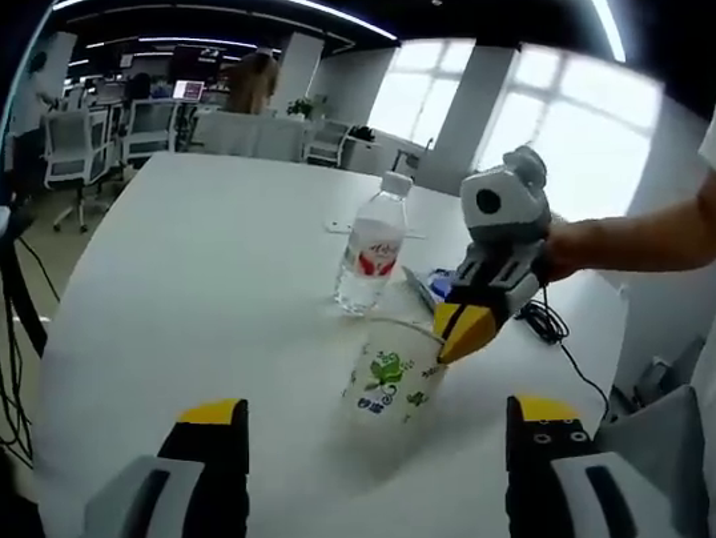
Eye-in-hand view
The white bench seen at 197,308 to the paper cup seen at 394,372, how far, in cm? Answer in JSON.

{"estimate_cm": 22.6}

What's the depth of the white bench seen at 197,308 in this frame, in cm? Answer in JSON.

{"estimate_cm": 27.3}

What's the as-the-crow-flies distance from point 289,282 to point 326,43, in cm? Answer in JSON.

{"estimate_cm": 672.2}

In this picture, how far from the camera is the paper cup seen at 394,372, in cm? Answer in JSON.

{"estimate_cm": 17.8}

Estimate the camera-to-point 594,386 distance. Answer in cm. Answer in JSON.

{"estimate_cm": 33.7}

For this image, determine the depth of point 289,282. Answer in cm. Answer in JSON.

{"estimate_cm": 36.6}

